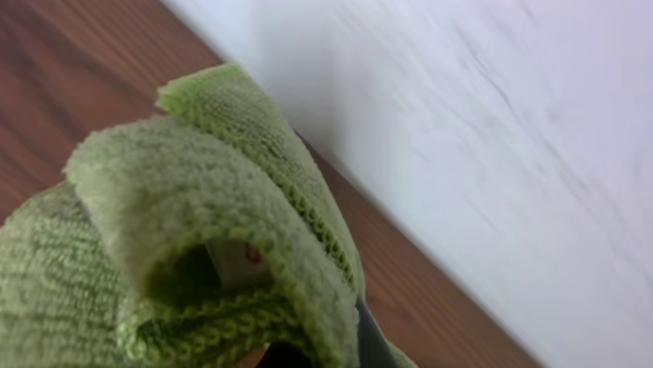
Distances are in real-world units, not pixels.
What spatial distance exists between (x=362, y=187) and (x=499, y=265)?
16.7 centimetres

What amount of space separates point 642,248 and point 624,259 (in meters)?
0.019

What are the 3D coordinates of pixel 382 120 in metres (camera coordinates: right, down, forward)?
(0.048, -0.054, 0.311)

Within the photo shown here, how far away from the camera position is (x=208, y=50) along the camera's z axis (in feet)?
0.964

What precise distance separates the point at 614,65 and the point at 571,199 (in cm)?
11.4

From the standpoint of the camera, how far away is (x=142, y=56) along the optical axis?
0.864 feet

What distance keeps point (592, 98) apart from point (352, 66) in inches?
6.53

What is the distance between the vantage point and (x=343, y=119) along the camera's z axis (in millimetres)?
328

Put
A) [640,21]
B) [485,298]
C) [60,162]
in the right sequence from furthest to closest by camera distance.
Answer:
[485,298] → [60,162] → [640,21]

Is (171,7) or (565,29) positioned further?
(171,7)

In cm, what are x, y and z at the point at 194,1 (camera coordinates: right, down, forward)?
(-11.0, -15.2, 29.9)

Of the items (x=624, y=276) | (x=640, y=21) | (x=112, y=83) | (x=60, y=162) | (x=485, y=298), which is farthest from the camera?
(x=485, y=298)

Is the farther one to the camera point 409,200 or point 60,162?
point 409,200

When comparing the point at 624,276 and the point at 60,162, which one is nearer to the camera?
the point at 60,162

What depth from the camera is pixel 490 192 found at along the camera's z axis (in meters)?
0.315

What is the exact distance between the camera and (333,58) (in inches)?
11.44

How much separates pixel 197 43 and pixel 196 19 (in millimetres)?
23

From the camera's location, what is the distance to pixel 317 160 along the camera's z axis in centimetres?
32.8

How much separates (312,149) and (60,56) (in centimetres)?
19.4

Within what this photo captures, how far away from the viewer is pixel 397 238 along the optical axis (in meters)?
0.356

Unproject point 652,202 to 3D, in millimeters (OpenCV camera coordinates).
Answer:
(237, 14, 259)

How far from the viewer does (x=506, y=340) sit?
0.411 m

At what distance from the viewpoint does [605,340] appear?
382 mm
